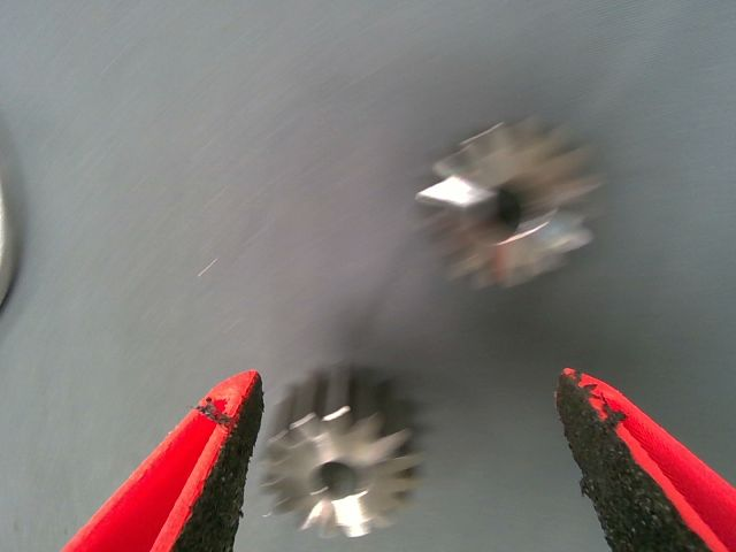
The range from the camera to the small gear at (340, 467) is 144 mm.
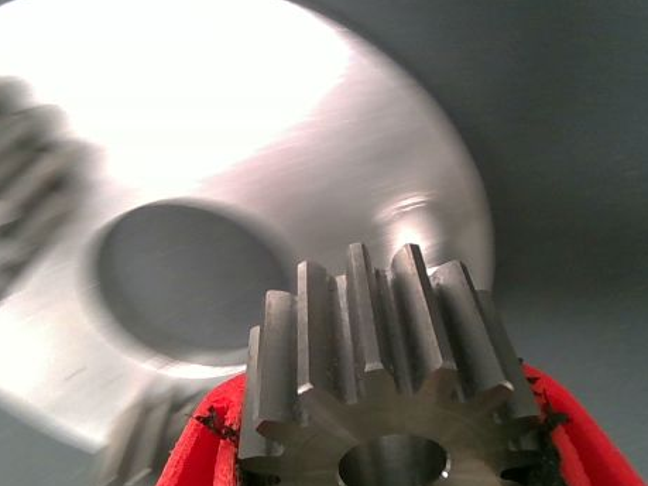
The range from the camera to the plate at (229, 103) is 100 mm.
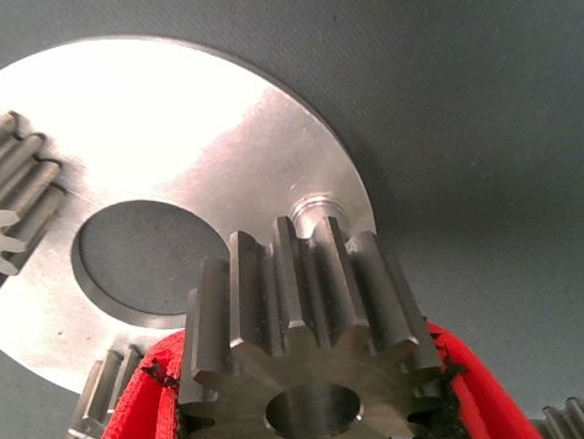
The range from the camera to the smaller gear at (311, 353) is 69 mm.
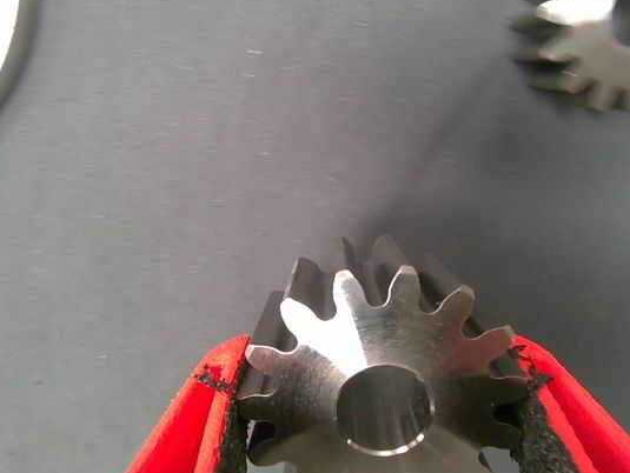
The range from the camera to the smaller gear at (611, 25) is 117 mm.
